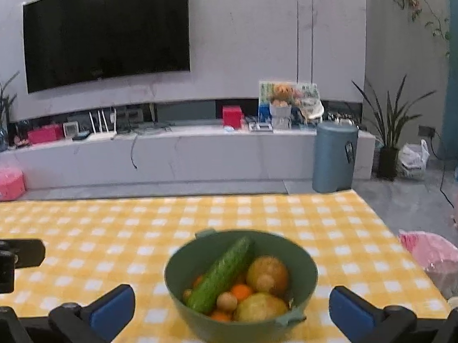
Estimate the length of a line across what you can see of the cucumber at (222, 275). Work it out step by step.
Real size ≈ 3.6 cm
Opposite edges: (211, 266), (232, 283)
Size in the image = √((232 - 211)² + (283 - 266)²) = 27 px
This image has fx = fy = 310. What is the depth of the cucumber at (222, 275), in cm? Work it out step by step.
Depth = focal length · real size / size in the image = 310 · 3.6 / 27 = 41.3 cm
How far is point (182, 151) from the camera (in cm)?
187.8
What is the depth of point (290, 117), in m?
1.982
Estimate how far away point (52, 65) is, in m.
1.714
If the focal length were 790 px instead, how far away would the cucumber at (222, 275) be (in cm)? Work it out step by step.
Depth = focal length · real size / size in the image = 790 · 3.6 / 27 = 105.3 cm
